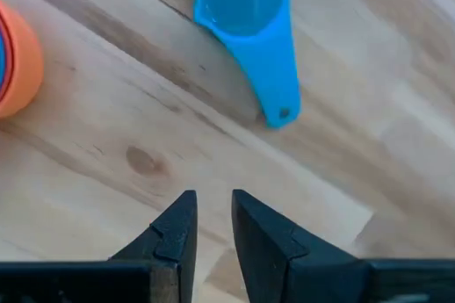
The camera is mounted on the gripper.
Wrist camera up/down from the gripper's centerline toward the blue cup at (x=251, y=38) = Up.
the blue cup at (x=251, y=38) side-to-side offset from the gripper axis = Right by 30 mm.
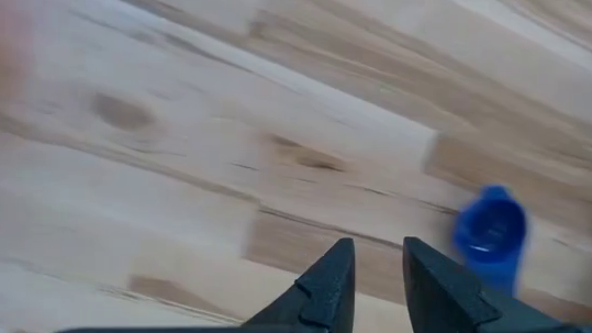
the cup side-to-side offset from the gripper axis = Right by 94 mm.
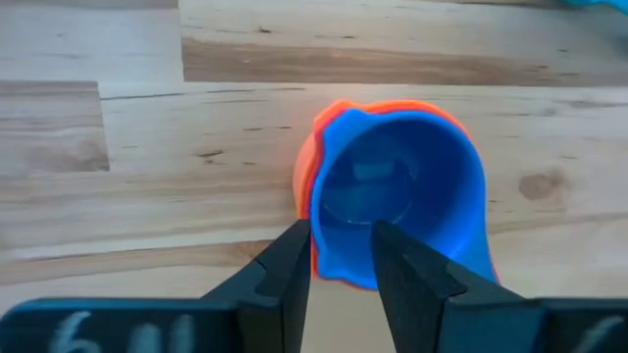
the blue cup at (x=397, y=197) side-to-side offset from the gripper axis = Right by 35 mm.
